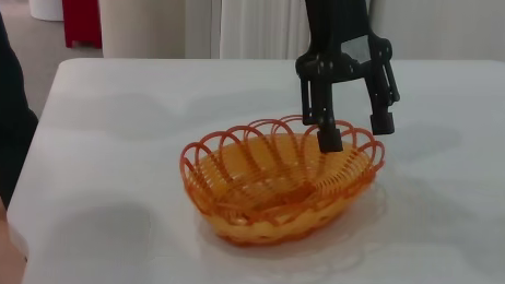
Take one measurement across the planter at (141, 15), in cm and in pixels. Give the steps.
True span ≈ 30.5 cm
Edges: (101, 15), (185, 15)
Span in pixels = 185 - 101 = 84 px
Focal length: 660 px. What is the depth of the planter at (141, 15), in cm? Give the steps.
Depth = focal length * true span / span in pixels = 660 * 30.5 / 84 = 239.6 cm
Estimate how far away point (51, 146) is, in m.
0.610
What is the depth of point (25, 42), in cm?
314.4
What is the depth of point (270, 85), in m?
0.781
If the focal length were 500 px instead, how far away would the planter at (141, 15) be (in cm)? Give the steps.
Depth = focal length * true span / span in pixels = 500 * 30.5 / 84 = 181.5 cm
